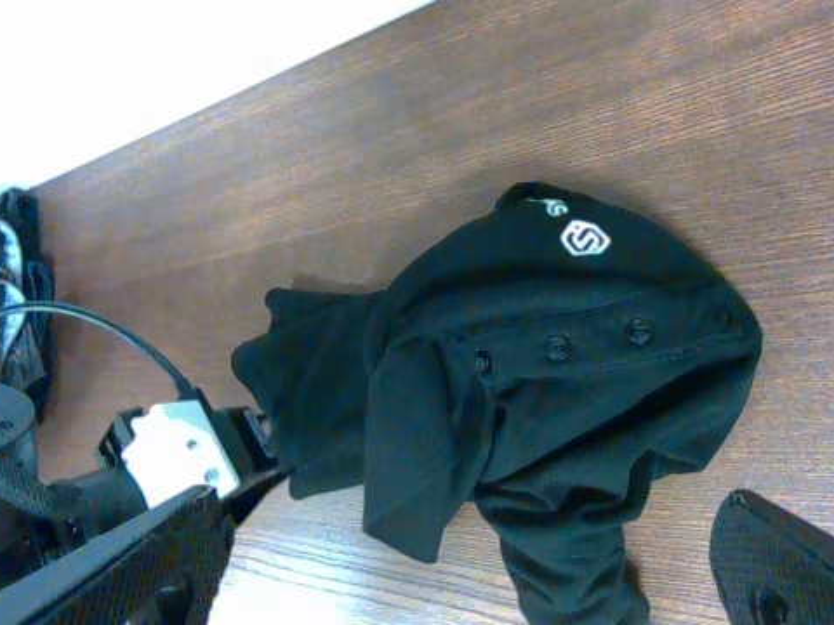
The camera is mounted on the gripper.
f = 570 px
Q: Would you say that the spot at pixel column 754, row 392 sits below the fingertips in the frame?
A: No.
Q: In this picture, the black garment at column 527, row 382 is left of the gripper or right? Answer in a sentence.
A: To reach the black garment at column 527, row 382, the hand has to go right.
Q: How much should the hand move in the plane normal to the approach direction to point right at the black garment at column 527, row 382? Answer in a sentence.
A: To center the black garment at column 527, row 382 on the tool axis, the gripper moves 0.028 metres to the right and 0.078 metres down.
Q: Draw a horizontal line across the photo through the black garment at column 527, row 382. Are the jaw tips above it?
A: No.
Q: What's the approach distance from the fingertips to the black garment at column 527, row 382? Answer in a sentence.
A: The approach-axis offset between the TCP and the black garment at column 527, row 382 is 0.169 metres.
